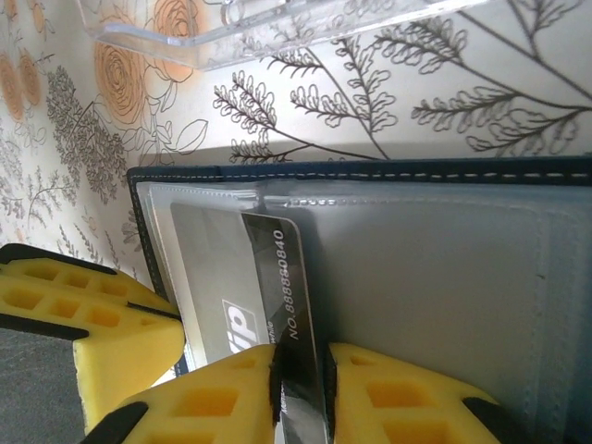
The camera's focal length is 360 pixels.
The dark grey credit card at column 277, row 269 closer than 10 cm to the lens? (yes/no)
Yes
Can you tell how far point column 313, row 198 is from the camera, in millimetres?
79 mm
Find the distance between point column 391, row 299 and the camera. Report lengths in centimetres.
7.4 cm
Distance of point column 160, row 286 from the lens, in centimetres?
14.3 cm
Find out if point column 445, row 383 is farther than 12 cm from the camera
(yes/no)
No
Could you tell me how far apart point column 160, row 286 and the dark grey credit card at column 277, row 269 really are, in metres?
0.077 m
